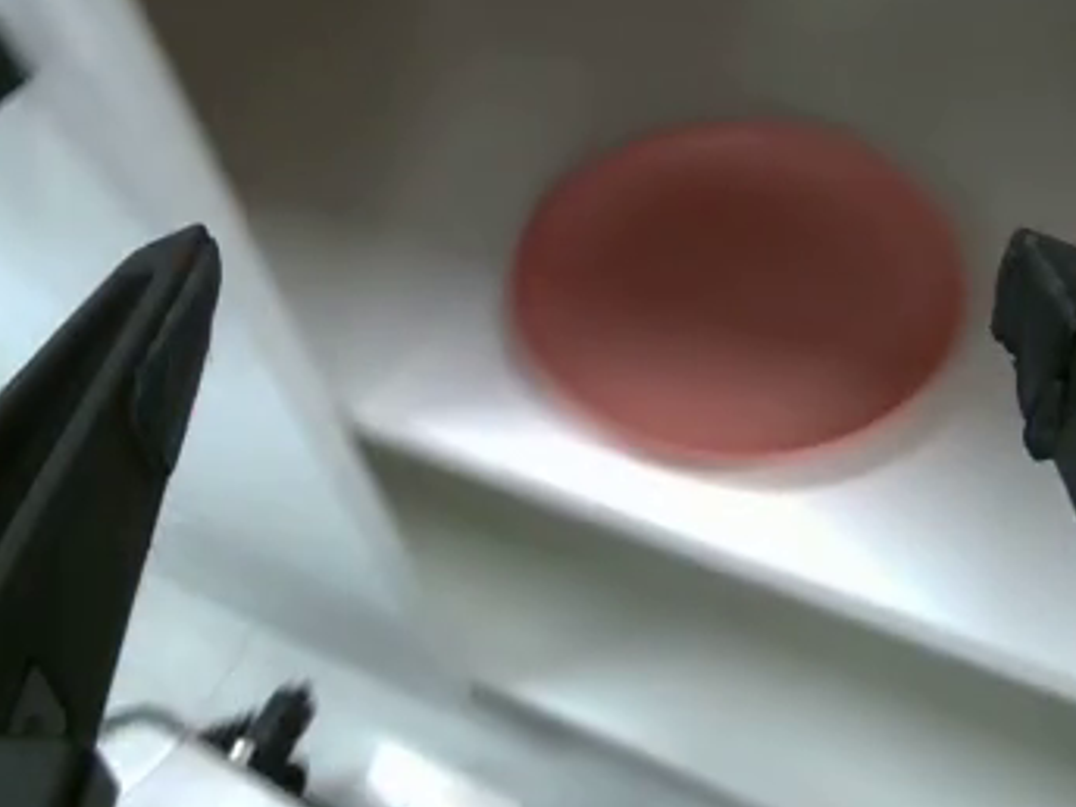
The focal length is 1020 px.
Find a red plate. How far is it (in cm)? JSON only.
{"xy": [739, 273], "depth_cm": 35.6}
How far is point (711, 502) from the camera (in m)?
0.326
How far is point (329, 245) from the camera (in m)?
0.421
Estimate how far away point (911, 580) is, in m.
0.301
